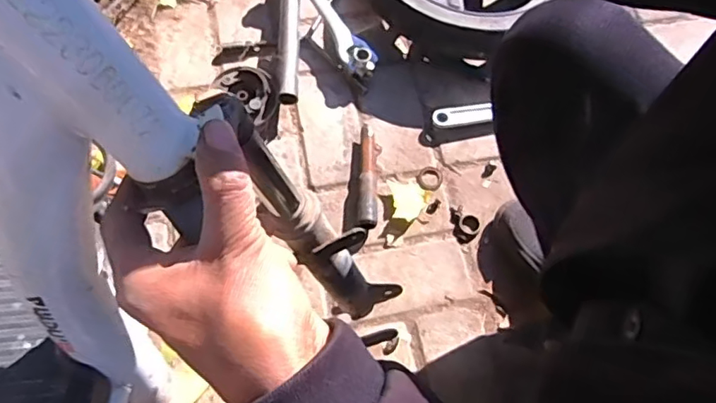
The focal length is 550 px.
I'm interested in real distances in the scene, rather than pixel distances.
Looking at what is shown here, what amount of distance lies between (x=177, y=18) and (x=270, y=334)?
2.637ft

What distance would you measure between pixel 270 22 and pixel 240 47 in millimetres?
70

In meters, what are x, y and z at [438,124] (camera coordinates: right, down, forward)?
(0.121, -0.116, 0.827)

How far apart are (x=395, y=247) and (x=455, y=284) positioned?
95mm

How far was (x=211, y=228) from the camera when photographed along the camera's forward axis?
0.236 meters

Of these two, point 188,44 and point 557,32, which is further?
point 188,44

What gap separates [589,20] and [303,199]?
0.262 m

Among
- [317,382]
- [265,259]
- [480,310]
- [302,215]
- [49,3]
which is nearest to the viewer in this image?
[49,3]

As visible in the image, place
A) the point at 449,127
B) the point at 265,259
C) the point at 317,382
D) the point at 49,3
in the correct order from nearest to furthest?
the point at 49,3
the point at 317,382
the point at 265,259
the point at 449,127

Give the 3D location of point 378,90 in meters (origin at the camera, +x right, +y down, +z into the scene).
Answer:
(0.032, -0.172, 0.849)

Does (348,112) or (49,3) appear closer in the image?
(49,3)

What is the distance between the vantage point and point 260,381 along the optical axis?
21.4 centimetres

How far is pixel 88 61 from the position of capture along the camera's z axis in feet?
0.668

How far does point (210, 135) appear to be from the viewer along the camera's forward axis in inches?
9.49

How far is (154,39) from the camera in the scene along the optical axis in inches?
34.44

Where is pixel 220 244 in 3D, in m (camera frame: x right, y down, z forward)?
(-0.059, 0.019, 0.235)

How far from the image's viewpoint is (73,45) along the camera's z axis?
0.646 feet

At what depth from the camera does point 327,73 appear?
855 mm

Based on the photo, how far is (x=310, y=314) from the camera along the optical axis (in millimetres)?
240

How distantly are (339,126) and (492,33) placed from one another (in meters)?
0.264

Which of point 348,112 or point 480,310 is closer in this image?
point 480,310

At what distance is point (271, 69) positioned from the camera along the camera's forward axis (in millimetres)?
812

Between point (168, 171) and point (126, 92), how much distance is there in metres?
0.044
